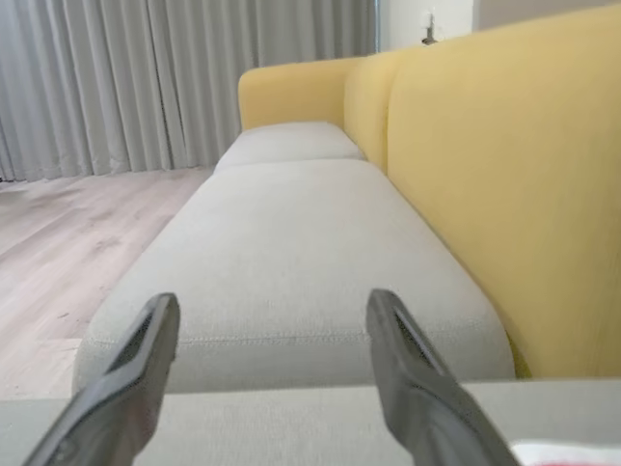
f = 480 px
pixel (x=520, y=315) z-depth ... 25 in
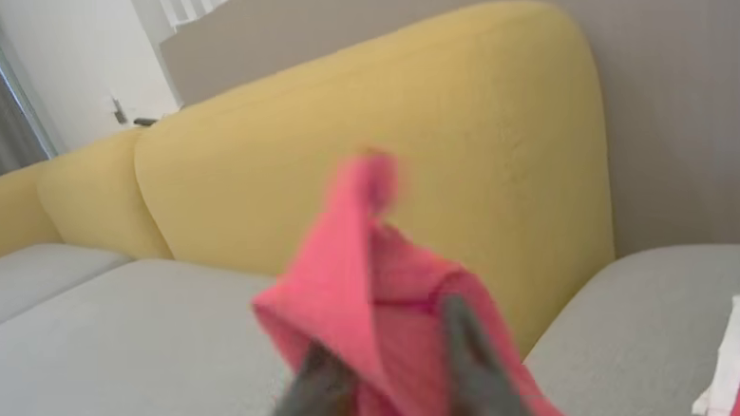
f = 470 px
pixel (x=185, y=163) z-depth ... 42 in
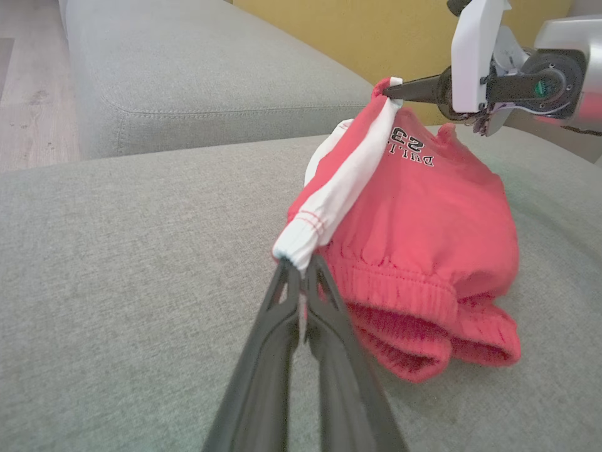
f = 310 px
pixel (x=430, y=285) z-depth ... 5 in
